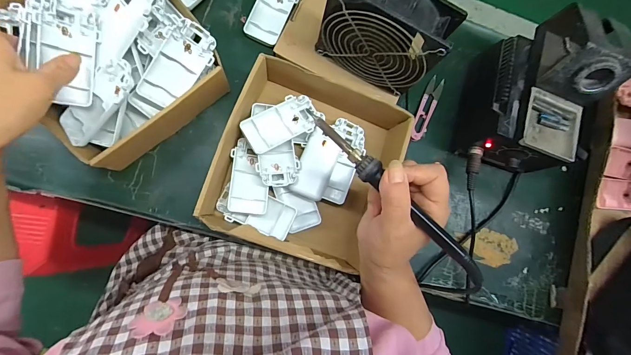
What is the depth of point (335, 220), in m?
0.35
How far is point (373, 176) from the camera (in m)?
0.26
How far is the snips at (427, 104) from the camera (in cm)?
44.5
